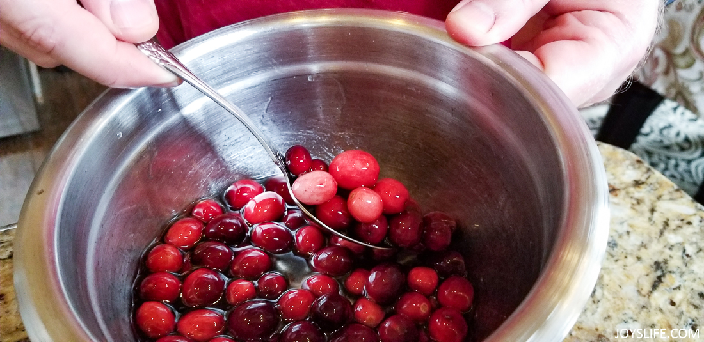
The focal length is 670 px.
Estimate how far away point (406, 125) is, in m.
0.300
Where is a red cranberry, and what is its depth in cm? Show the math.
Pixel: (354, 169)
Edge pixels: (329, 167), (378, 171)
Size in the image = sqrt((378 - 329)^2 + (171 - 167)^2) = 49 px
Real size: about 2.2 cm
Distance = focal length * real size / size in the image = 670 * 2.2 / 49 = 30.1 cm
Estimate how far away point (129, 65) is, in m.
0.227
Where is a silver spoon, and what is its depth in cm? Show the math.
Pixel: (233, 110)
Edge pixels: (149, 40), (386, 249)
Size in the image = sqrt((386 - 149)^2 + (249 - 40)^2) = 316 px
Real size: about 11.9 cm
Distance = focal length * real size / size in the image = 670 * 11.9 / 316 = 25.2 cm
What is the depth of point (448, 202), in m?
0.299
